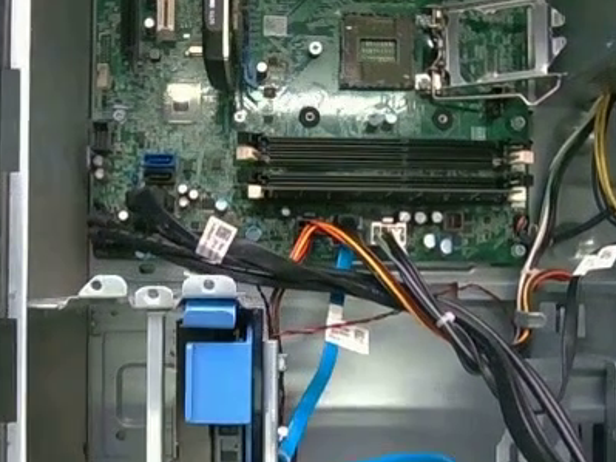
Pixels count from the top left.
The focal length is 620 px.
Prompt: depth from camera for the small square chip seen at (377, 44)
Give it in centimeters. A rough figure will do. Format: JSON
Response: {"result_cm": 34}

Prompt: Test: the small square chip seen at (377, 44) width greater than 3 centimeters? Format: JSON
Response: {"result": true}

